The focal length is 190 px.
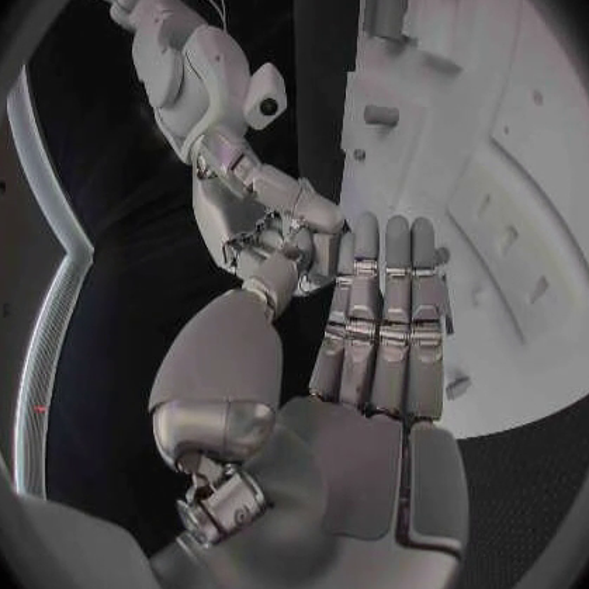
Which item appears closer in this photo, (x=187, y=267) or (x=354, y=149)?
(x=354, y=149)

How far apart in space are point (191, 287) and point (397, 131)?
38.69 inches

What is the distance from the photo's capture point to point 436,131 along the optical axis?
117 millimetres

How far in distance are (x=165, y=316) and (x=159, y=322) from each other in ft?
0.12

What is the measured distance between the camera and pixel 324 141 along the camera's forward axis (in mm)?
388

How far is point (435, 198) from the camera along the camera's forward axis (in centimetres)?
14.4

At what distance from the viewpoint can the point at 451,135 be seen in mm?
103

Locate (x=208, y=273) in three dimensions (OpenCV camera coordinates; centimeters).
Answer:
(-44.6, -8.7, 93.7)

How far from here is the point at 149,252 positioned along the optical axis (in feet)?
3.43

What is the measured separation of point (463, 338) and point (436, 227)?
0.09m

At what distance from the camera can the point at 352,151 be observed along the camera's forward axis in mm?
251

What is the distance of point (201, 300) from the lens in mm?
860

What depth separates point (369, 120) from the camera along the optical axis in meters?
0.15

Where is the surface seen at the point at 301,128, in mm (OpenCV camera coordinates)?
(19, -414, 510)

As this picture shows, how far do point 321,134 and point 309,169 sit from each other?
0.15 meters

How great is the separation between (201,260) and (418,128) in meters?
1.06

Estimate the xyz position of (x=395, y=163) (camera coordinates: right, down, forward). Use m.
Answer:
(0.110, -0.115, 0.173)

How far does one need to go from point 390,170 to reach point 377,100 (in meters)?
0.07

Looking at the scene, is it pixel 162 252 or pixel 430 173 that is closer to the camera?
pixel 430 173

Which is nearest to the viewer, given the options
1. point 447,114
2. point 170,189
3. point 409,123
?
point 447,114

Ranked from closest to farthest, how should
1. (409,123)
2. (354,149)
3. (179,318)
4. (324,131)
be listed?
(409,123)
(354,149)
(324,131)
(179,318)

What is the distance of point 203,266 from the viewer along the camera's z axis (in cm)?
96.3

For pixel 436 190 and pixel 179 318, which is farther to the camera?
pixel 179 318
